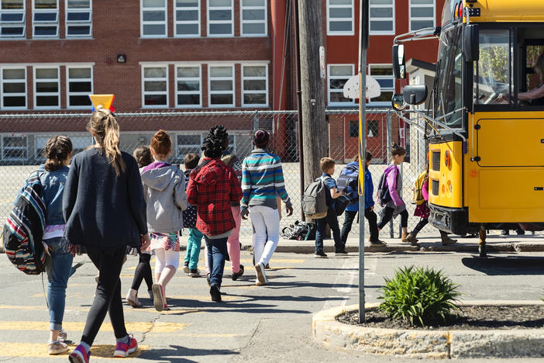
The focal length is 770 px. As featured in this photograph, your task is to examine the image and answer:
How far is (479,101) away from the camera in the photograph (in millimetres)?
9617

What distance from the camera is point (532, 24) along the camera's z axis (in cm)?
970

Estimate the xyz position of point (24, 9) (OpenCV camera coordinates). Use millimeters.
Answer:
(-12527, -8684, 38906)

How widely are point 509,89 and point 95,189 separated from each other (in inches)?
235

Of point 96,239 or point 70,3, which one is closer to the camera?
point 96,239

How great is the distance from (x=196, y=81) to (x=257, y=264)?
3030cm

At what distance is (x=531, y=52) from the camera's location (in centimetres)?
974

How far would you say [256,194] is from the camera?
367 inches

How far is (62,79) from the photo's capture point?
3884cm

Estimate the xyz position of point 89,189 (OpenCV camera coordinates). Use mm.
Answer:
(-1337, 60, 5633)

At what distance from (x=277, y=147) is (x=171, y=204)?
24706mm

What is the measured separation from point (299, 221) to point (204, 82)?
85.7 ft

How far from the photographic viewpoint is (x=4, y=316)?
25.1ft

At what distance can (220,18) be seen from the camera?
127 ft

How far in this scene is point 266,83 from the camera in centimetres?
3822

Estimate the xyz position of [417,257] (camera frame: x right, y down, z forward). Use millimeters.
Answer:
(2173, 1142, 11500)

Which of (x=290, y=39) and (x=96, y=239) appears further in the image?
(x=290, y=39)

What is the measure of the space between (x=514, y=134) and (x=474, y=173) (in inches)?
27.0

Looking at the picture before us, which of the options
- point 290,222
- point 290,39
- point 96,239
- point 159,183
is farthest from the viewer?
point 290,39

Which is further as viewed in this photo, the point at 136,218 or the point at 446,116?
the point at 446,116

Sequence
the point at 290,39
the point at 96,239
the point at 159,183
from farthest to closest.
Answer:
the point at 290,39
the point at 159,183
the point at 96,239

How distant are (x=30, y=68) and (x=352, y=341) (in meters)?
36.2

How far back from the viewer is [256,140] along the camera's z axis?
31.0 ft
